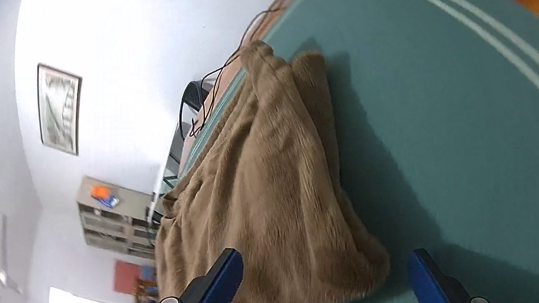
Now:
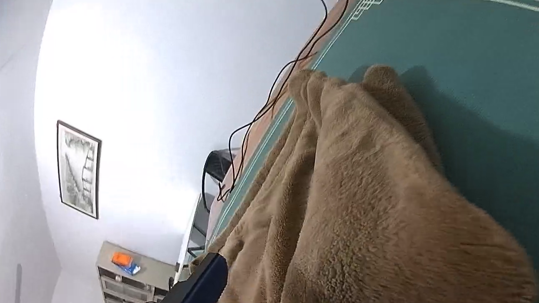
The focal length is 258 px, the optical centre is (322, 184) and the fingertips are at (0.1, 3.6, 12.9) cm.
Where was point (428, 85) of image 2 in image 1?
[347, 75]
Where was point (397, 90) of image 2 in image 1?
[316, 83]
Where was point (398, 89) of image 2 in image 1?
[318, 81]
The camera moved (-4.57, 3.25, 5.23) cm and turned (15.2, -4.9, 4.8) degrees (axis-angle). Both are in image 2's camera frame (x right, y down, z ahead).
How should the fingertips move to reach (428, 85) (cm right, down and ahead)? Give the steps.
In image 1: (347, 75)
Lens distortion: too large to triangulate
Depth ~ 17.0 cm
Right of the camera ~ 7.9 cm
Down from the camera ~ -7.4 cm
From the fingertips = (right, down, depth) - fingertips = (7.9, -7.4, 17.0) - (0.1, 3.6, 12.9) = (7.8, -11.0, 4.1) cm
Between the fingers? no
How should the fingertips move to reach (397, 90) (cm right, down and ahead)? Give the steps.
In image 1: (316, 83)
Lens distortion: too large to triangulate
Depth ~ 15.4 cm
Right of the camera ~ 4.9 cm
Down from the camera ~ -6.1 cm
From the fingertips = (right, down, depth) - fingertips = (4.9, -6.1, 15.4) - (0.1, 3.6, 12.9) = (4.8, -9.7, 2.5) cm
Between the fingers? no
